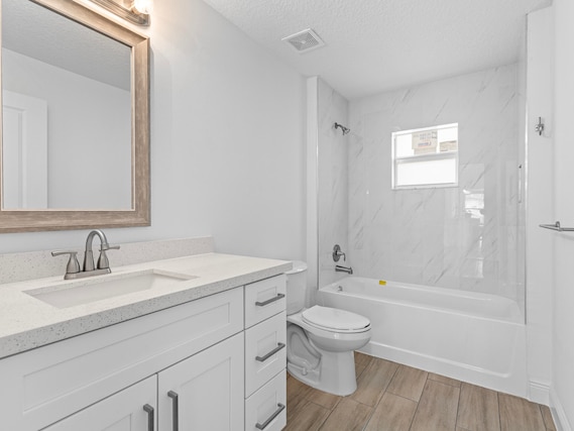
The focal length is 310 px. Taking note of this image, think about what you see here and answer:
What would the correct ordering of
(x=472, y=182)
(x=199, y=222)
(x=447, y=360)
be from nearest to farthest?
(x=199, y=222) → (x=447, y=360) → (x=472, y=182)

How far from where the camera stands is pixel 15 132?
3.62 feet

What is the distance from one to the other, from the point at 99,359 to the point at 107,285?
1.61 ft

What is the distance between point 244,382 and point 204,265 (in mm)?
514

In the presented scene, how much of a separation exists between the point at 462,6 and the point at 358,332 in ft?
6.78

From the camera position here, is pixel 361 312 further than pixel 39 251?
Yes

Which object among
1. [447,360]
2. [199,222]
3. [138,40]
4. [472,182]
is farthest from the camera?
[472,182]

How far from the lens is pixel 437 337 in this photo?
228cm

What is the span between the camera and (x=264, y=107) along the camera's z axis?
236 cm

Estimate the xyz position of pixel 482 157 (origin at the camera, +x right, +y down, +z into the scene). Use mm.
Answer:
(1733, -510, 2781)

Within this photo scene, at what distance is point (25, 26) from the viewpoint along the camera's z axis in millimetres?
1143

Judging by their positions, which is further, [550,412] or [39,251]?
[550,412]

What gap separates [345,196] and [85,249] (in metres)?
2.66

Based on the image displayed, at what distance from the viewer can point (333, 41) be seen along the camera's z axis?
226 centimetres

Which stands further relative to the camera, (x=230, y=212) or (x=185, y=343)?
(x=230, y=212)

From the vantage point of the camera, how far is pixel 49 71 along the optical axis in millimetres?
1223

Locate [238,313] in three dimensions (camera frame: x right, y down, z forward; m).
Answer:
(-0.19, 0.38, 1.19)

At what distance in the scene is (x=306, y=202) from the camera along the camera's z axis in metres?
2.89

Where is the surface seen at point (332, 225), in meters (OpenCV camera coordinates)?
(0.45, 0.10, 3.11)

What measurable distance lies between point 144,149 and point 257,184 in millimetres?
916

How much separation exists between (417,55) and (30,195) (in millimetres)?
2654

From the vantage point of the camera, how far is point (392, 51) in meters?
2.40

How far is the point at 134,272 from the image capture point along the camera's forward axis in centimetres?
128
